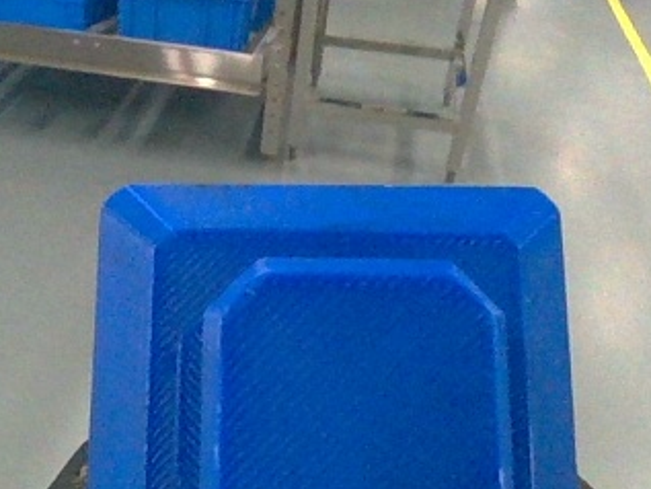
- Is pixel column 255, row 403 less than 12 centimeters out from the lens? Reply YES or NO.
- YES.
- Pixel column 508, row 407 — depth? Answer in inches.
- Looks like 2.9 inches.
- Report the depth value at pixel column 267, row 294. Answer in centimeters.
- Maybe 7.4 centimeters.
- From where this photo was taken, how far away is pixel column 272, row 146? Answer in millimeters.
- Roughly 2370 millimeters.
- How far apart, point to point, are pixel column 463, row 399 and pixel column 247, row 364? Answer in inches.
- Somewhere around 0.8 inches.
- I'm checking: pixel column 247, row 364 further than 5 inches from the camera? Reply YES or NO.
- NO.
